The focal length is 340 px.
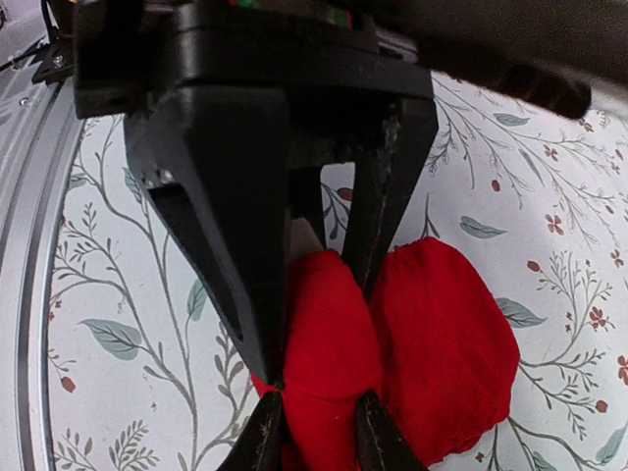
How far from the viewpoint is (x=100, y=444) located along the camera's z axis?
0.316 feet

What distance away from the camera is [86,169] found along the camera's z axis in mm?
162

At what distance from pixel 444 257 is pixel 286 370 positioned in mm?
76

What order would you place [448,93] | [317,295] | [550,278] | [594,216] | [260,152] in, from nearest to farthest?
[260,152], [317,295], [550,278], [594,216], [448,93]

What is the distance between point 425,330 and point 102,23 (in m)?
0.125

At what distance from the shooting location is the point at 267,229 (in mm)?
64

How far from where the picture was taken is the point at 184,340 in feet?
0.398

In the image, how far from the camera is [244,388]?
114 mm

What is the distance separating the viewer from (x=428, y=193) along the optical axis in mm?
161

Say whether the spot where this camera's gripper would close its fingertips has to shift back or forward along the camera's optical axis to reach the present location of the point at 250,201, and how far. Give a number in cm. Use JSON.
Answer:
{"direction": "back", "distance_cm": 3.5}

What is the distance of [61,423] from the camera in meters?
0.098

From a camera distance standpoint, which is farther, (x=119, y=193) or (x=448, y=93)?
(x=448, y=93)

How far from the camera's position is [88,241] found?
0.140 m

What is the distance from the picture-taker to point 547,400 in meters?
0.110

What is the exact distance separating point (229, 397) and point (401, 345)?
6.6 centimetres

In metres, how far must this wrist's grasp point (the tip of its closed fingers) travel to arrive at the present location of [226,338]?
0.048

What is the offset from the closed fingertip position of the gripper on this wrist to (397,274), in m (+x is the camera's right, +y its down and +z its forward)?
(0.029, -0.037, 0.027)

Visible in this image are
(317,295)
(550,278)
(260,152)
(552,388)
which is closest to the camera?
(260,152)

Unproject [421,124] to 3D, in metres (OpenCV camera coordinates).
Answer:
(0.028, -0.029, 0.082)

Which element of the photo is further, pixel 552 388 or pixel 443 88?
pixel 443 88

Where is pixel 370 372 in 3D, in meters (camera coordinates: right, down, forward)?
(0.015, 0.037, 0.083)

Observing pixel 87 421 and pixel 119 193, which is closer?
pixel 87 421

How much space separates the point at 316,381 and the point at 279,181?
0.050 m

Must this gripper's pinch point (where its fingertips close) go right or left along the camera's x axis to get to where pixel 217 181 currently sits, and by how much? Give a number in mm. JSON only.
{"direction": "left", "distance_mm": 17}

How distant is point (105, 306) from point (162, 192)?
0.074 m

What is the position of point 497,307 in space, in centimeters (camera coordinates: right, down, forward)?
(7.2, 3.0, 11.7)

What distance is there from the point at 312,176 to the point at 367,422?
0.087 meters
